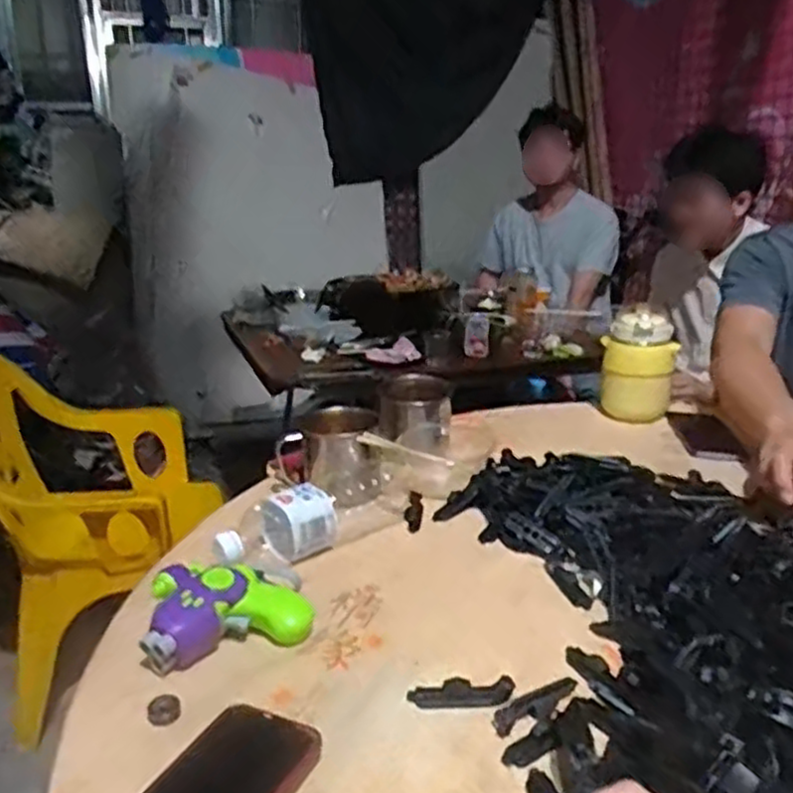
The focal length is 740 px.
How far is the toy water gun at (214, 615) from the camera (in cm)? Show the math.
Opposite edges: (139, 646), (312, 606)
Actual size ≈ 14.5 cm
Apparent size = √((312 − 139)² + (646 − 606)²) = 178 px
Depth = focal length × actual size / apparent size = 740 × 14.5 / 178 = 60.3 cm
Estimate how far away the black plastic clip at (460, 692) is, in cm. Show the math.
Opposite edges: (406, 695), (513, 691)
Actual size ≈ 7.9 cm
Apparent size = √((513 − 406)² + (695 − 691)²) = 107 px
Depth = focal length × actual size / apparent size = 740 × 7.9 / 107 = 54.6 cm
